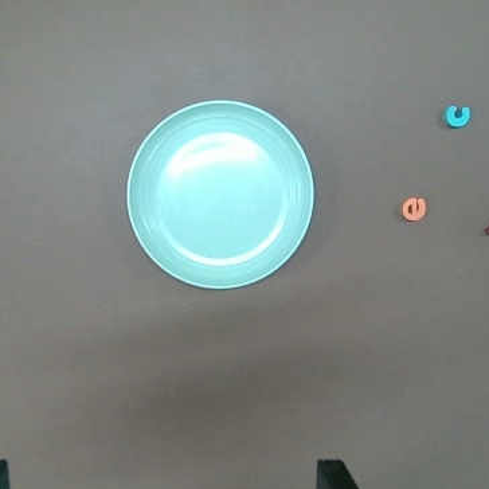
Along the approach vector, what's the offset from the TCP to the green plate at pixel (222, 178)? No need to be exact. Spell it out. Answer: forty-one centimetres
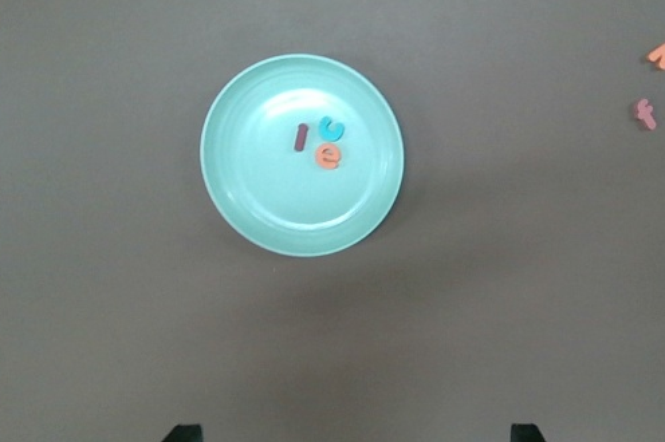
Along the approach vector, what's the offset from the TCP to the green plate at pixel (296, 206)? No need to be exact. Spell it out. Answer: thirty-eight centimetres
